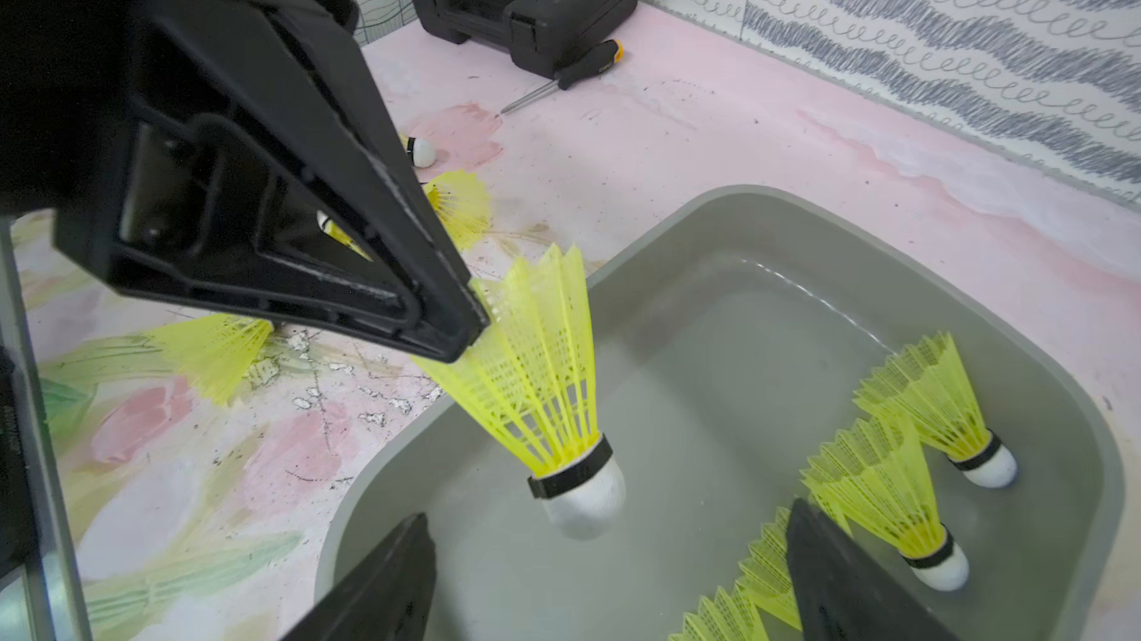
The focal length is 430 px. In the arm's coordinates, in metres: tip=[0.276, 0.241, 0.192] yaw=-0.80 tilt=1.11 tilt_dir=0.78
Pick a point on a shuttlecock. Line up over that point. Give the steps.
Shuttlecock: pixel (921, 384)
Going straight down, the gripper lands at: (616, 593)
Gap right in the picture ≈ 0.167 m
Gap up in the picture ≈ 0.086 m
Picture right, in the arm's axes = (cos(yaw), sin(yaw)) = (cos(-0.80), sin(-0.80)) = (0.697, -0.717)
Picture up, in the arm's axes = (-sin(yaw), cos(yaw)) = (0.717, 0.697)
Move = gap right × picture right + gap up × picture up = 0.167 × (0.697, -0.717) + 0.086 × (0.717, 0.697) = (0.178, -0.060) m
Goal = tip + move = (0.276, 0.241) + (0.178, -0.060) = (0.454, 0.181) m
Length of the move = √(0.178² + (-0.060)²) = 0.188 m
Lined up before moving (within 0.02 m)? 0.188 ≥ 0.02, so no
